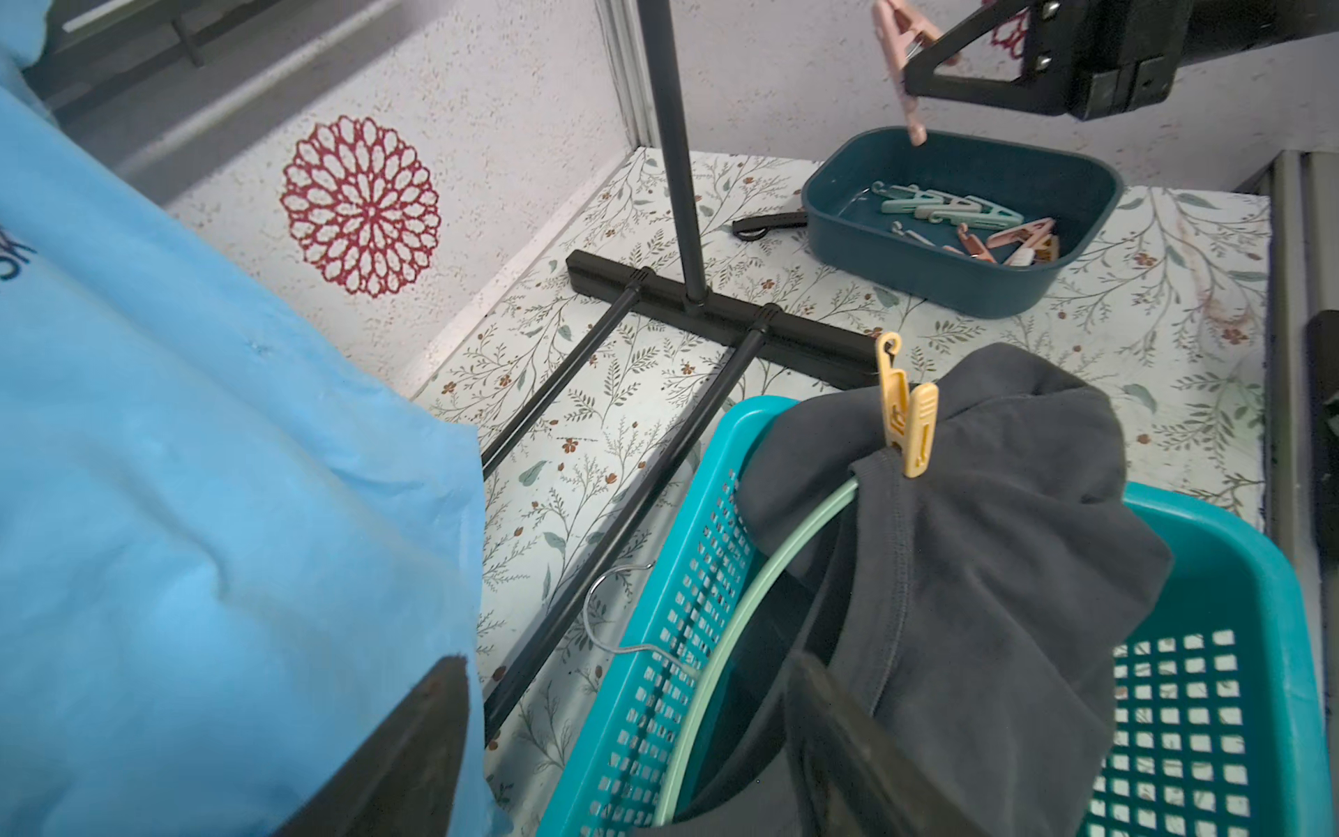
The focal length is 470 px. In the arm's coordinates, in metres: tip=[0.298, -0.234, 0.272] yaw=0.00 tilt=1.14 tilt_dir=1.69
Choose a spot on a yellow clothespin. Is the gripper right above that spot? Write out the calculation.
Yellow clothespin: pixel (909, 408)
Spot straight below the gripper: (742, 758)
Offset right in the picture: about 0.111 m
Offset up in the picture: about 0.124 m
Picture right, in the arm's axes = (cos(yaw), sin(yaw)) = (cos(0.00), sin(0.00)) = (1.000, 0.000)
Picture up, in the arm's axes = (-sin(yaw), cos(yaw)) = (0.000, 1.000)
Move = offset right * picture right + offset up * picture up = 0.111 * (1.000, 0.000) + 0.124 * (0.000, 1.000) = (0.111, 0.124) m
New position = tip + move = (0.298, -0.234) + (0.111, 0.124) = (0.409, -0.110) m
Distance to move = sqrt(0.111^2 + 0.124^2) = 0.166 m
Lined up (within 0.02 m)? 0.166 >= 0.02, so no
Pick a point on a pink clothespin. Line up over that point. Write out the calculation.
Pink clothespin: pixel (904, 30)
Spot straight below the gripper: (742, 758)
Offset right in the picture: about 0.156 m
Offset up in the picture: about 0.312 m
Picture right, in the arm's axes = (cos(yaw), sin(yaw)) = (cos(0.00), sin(0.00)) = (1.000, 0.000)
Picture up, in the arm's axes = (-sin(yaw), cos(yaw)) = (0.000, 1.000)
Move = offset right * picture right + offset up * picture up = 0.156 * (1.000, 0.000) + 0.312 * (0.000, 1.000) = (0.156, 0.312) m
New position = tip + move = (0.298, -0.234) + (0.156, 0.312) = (0.454, 0.078) m
Distance to move = sqrt(0.156^2 + 0.312^2) = 0.349 m
Lined up before the move (within 0.02 m)? 0.349 >= 0.02, so no
